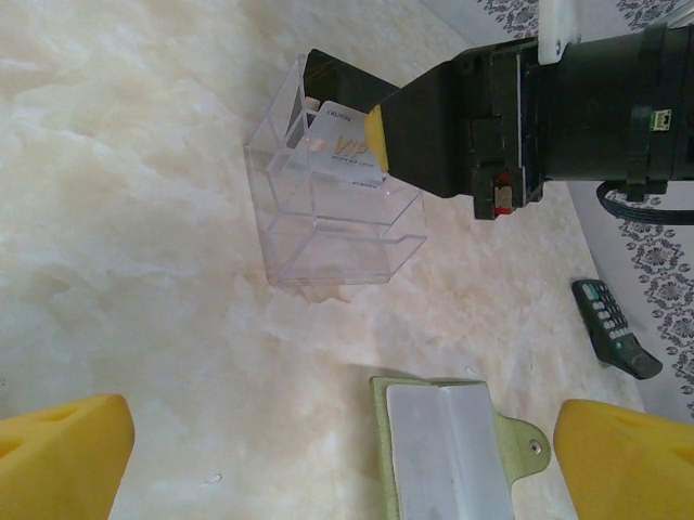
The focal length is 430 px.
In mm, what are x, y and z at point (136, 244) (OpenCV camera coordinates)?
(-98, -9, 204)

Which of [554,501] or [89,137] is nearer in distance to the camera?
[89,137]

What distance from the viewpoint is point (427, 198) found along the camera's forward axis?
1.322 feet

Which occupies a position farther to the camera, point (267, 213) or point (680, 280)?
point (680, 280)

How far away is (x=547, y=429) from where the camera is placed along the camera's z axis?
40.4cm

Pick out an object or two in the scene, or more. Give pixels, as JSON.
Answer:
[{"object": "clear box", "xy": [326, 232]}]

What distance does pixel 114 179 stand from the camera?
0.21 meters

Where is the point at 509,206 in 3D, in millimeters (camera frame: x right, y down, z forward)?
(70, -24, 175)

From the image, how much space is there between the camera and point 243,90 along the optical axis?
289mm

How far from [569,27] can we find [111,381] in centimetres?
23.3

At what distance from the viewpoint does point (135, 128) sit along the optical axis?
0.737ft

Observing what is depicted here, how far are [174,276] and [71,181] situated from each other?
63 mm

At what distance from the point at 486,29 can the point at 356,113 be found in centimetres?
55.7

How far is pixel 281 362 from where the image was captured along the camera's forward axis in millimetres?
236

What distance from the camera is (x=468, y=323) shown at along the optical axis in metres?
0.38

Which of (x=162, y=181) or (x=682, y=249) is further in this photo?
(x=682, y=249)

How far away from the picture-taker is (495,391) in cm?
36.9

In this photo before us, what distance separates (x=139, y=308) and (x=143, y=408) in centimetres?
4.5
